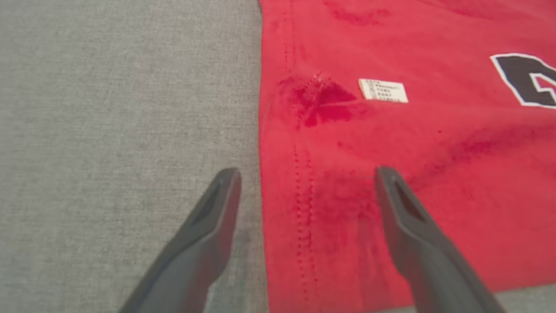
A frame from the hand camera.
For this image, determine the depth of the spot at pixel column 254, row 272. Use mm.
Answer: Approximately 125 mm.
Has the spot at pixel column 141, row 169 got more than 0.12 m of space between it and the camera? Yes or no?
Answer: yes
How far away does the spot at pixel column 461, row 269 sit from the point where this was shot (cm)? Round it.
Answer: Somewhere near 6 cm.
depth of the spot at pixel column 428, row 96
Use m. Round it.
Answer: Around 0.17 m.
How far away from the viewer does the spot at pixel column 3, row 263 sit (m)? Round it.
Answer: About 0.13 m.
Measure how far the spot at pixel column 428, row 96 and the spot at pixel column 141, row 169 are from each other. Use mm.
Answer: 140 mm or so.
